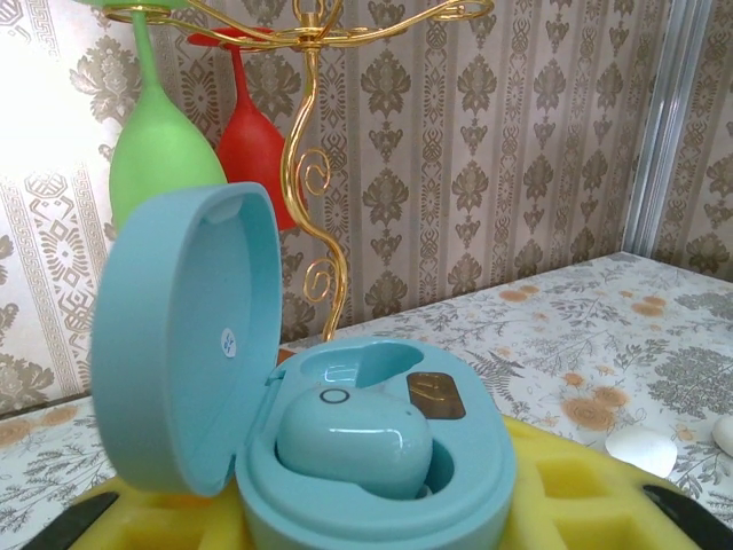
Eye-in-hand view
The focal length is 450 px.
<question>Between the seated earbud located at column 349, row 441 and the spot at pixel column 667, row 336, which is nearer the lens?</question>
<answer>seated earbud located at column 349, row 441</answer>
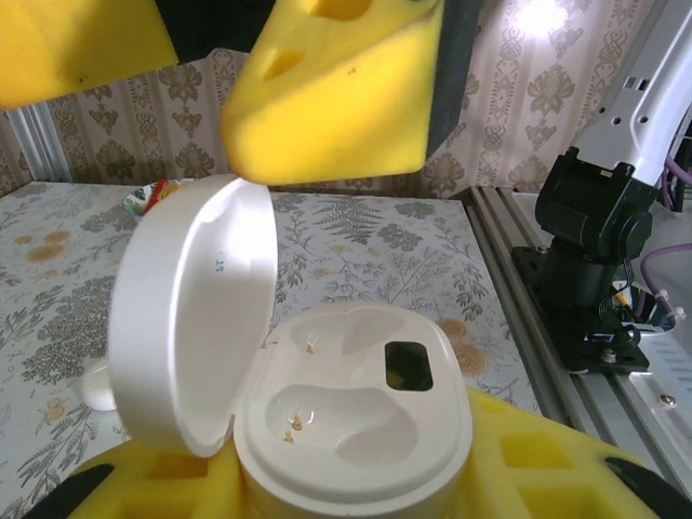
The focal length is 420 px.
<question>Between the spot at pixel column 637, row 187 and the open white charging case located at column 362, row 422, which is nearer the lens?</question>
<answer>open white charging case located at column 362, row 422</answer>
